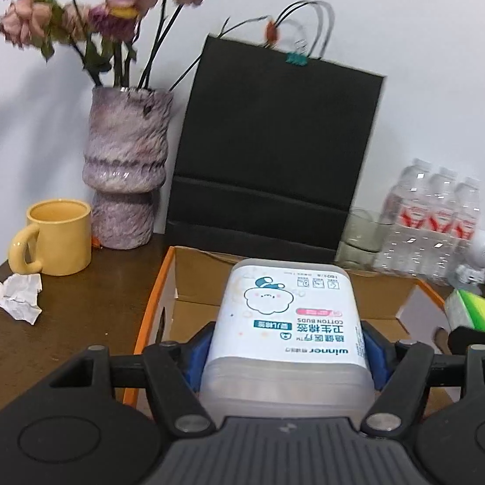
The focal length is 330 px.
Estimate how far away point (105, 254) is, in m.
0.430
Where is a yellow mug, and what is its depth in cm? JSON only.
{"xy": [57, 236], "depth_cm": 32.8}
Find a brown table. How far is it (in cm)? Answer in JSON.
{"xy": [49, 347], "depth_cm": 24.5}
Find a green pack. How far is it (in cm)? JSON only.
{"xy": [483, 312], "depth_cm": 17.9}
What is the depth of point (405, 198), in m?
0.540
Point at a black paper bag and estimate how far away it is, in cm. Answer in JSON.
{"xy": [273, 156], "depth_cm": 42.6}
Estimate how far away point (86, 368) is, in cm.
7.9
